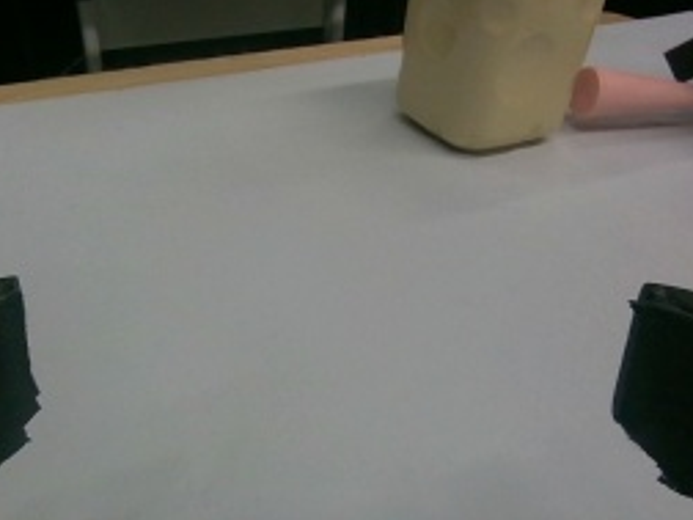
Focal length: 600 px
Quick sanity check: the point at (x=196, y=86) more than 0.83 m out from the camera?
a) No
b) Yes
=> a
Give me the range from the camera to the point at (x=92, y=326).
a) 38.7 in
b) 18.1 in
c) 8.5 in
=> c
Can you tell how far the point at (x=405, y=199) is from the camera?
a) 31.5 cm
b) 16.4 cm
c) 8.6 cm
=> a
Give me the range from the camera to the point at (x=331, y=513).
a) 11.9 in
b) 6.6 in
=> b
